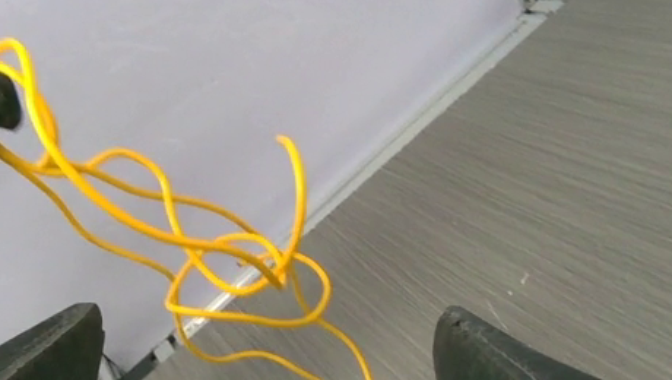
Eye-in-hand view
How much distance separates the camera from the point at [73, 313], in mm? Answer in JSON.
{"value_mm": 130}
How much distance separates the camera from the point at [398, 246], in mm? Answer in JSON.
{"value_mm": 632}
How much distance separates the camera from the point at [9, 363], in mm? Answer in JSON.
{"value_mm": 97}
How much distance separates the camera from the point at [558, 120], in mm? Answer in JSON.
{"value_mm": 657}
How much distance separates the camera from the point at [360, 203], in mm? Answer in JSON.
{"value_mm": 705}
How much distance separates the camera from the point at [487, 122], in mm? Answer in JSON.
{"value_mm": 708}
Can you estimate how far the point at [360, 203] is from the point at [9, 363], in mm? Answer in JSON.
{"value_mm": 613}
